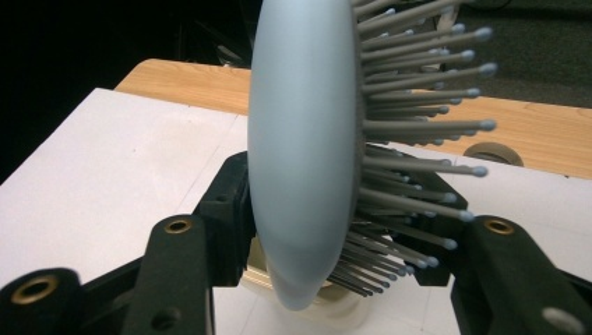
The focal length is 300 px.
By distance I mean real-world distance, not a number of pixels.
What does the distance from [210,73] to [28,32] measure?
85.5 cm

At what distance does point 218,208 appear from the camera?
78 millimetres

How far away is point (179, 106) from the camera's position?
0.404 metres

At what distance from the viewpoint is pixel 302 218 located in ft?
0.202

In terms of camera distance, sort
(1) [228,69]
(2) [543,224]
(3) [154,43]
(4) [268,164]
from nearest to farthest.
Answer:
(4) [268,164]
(2) [543,224]
(1) [228,69]
(3) [154,43]

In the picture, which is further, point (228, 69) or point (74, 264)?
point (228, 69)

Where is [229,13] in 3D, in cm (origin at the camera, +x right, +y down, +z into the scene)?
(-31.7, -75.7, 147.0)

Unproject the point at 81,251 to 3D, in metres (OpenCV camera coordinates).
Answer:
(-0.217, 0.085, 0.306)

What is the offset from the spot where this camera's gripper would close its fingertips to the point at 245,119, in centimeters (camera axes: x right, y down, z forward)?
(-6.8, -6.7, 24.9)

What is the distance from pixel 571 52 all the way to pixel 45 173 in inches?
64.00

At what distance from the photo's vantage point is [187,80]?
1.531ft

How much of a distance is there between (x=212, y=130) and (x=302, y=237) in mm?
320

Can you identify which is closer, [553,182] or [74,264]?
[553,182]

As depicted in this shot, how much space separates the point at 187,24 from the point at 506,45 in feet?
4.476

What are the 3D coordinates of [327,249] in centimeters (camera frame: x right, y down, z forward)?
(0.7, 1.8, 6.6)

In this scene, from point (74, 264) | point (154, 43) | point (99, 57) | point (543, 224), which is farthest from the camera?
point (154, 43)

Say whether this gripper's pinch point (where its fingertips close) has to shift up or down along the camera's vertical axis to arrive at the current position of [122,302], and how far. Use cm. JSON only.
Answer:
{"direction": "down", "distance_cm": 2.1}

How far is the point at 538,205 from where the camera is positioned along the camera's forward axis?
231 mm

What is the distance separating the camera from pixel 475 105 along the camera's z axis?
31.8 cm

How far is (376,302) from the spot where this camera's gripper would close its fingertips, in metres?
0.148

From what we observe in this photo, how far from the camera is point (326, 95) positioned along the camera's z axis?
5.5cm

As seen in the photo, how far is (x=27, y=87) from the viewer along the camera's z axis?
3.042 feet

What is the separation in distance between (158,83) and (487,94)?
1146mm

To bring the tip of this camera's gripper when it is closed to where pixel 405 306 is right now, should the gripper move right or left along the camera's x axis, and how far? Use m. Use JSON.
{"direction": "right", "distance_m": 0.070}

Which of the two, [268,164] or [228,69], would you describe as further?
[228,69]

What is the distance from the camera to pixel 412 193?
82mm

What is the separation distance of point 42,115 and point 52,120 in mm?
34
